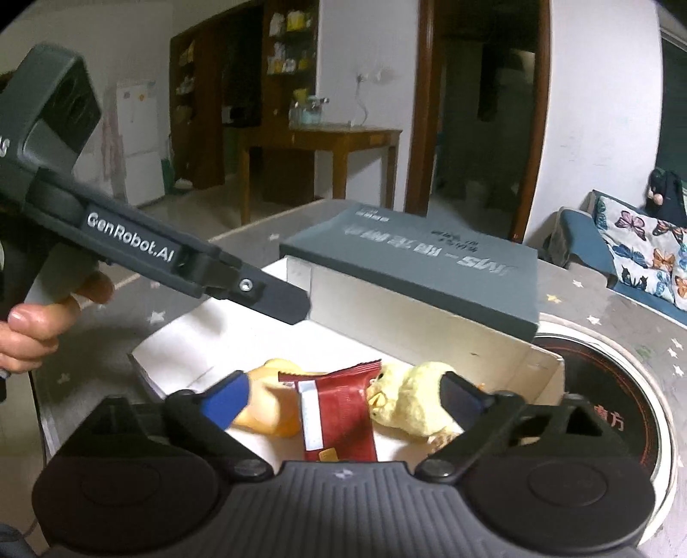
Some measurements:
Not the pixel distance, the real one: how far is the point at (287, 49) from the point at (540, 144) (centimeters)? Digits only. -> 221.7
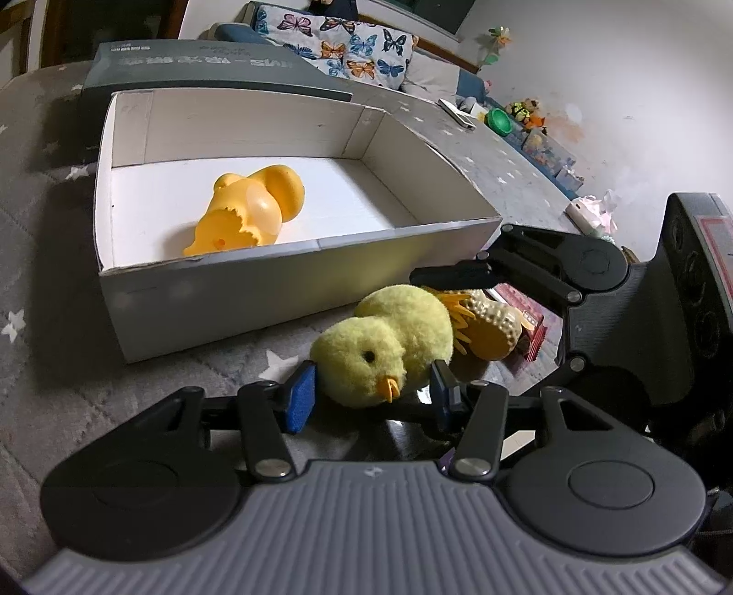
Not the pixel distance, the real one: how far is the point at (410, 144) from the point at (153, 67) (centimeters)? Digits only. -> 26.7
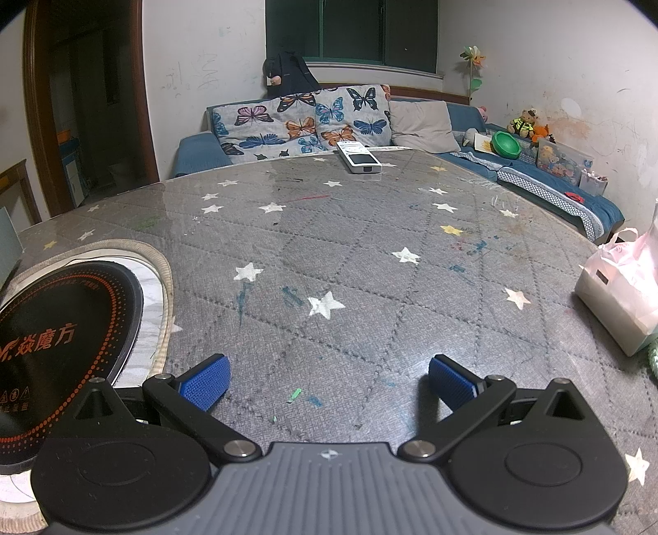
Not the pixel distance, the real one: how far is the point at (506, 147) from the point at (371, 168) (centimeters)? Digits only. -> 227.3
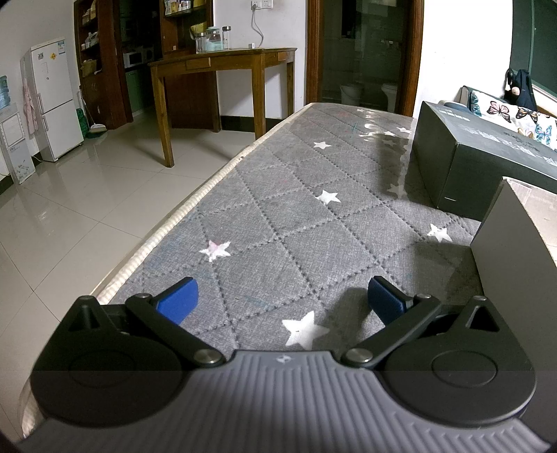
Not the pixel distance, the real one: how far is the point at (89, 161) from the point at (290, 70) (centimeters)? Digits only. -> 201.1
